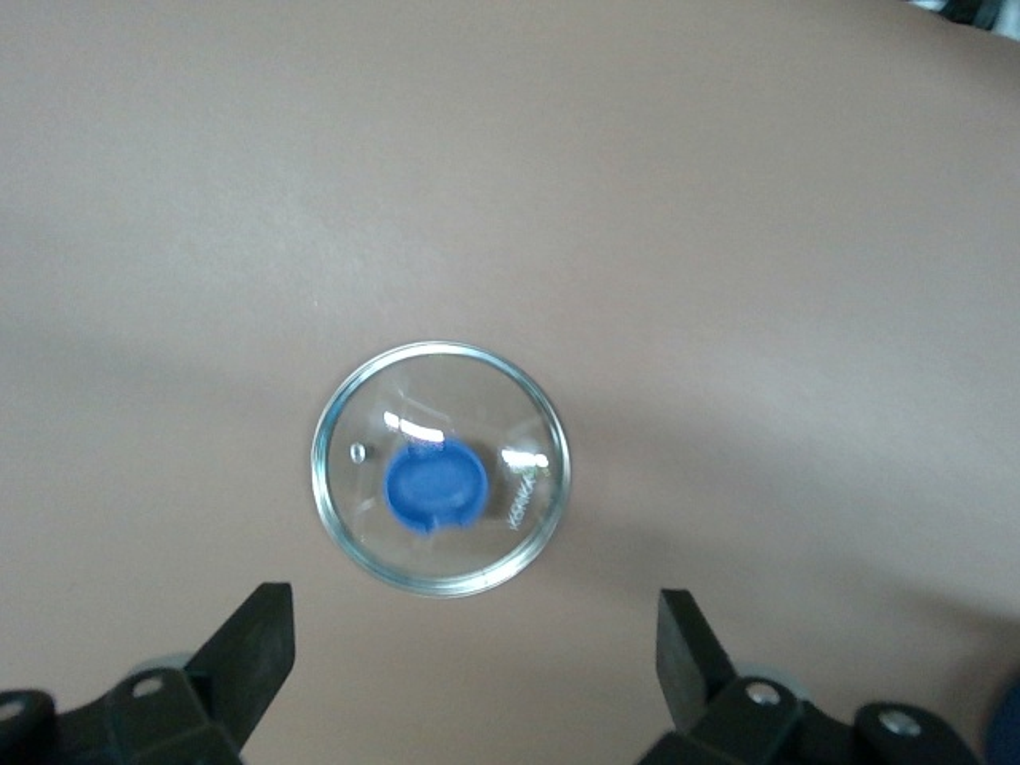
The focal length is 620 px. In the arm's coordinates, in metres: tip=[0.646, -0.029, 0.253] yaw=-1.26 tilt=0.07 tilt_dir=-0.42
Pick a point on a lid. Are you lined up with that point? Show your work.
Lid: pixel (440, 461)
Where the gripper would land: (483, 480)
Error right in the picture ≈ -0.026 m
Error up in the picture ≈ 0.011 m
Picture right, in the arm's axes = (cos(yaw), sin(yaw)) = (cos(-1.26), sin(-1.26)) = (0.306, -0.952)
Picture up, in the arm's axes = (-sin(yaw), cos(yaw)) = (0.952, 0.306)
Move = error right × picture right + error up × picture up = -0.026 × (0.306, -0.952) + 0.011 × (0.952, 0.306) = (0.003, 0.028) m
Target = tip + move = (0.646, -0.029) + (0.003, 0.028) = (0.649, -0.001) m
Length of the move = √(0.003² + 0.028²) = 0.028 m
Lined up (within 0.02 m)? 0.028 ≥ 0.02, so no
